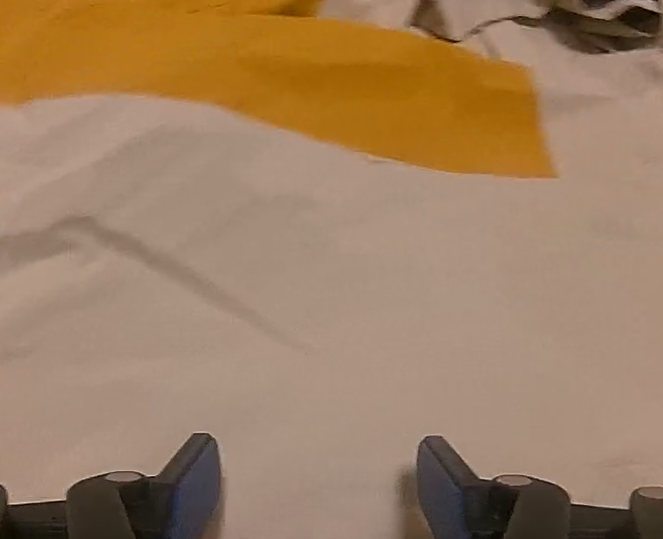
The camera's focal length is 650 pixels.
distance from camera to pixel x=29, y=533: 8.7 centimetres
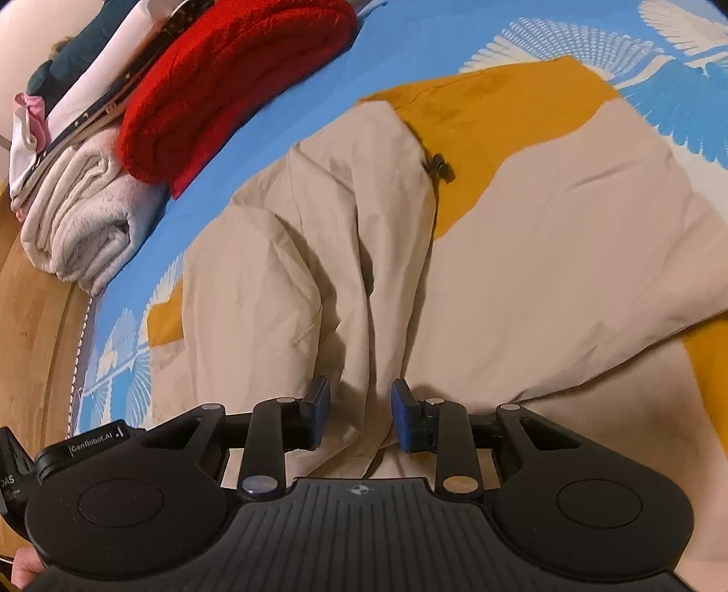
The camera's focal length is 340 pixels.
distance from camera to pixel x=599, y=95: 17.7 centimetres
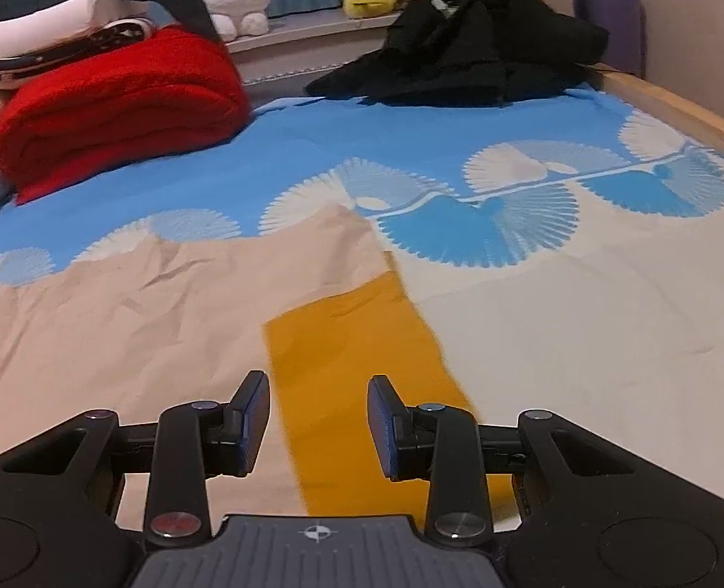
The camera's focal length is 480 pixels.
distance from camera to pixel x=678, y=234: 48.3 centimetres
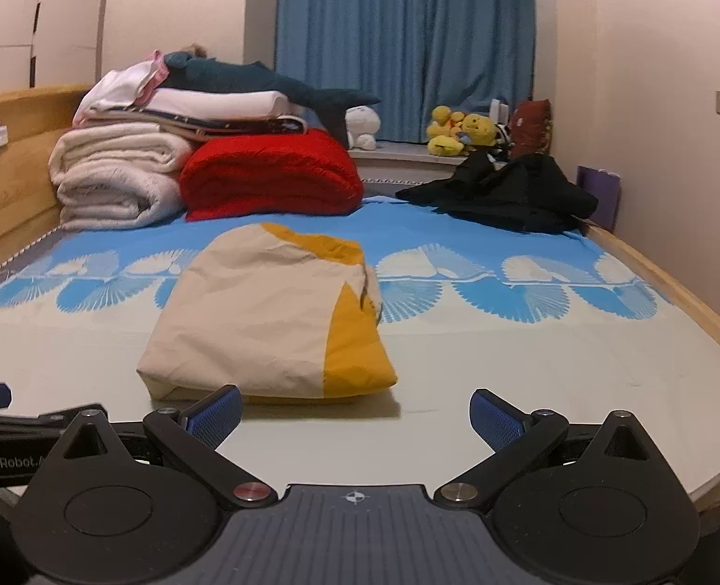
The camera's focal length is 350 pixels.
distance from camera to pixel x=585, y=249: 91.7 centimetres
